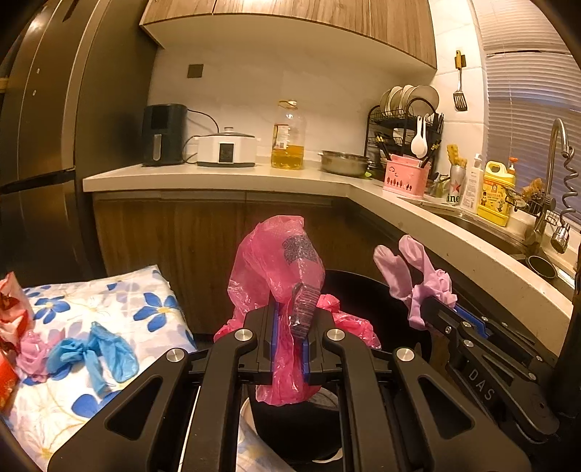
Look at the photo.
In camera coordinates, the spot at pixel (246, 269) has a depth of 4.9 inches.
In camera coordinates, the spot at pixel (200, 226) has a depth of 28.3 inches.
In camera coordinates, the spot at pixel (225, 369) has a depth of 2.4 inches.
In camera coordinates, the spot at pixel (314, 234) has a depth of 31.5 inches.
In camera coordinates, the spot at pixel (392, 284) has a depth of 6.8 inches.
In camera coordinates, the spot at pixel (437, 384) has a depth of 1.9 inches.
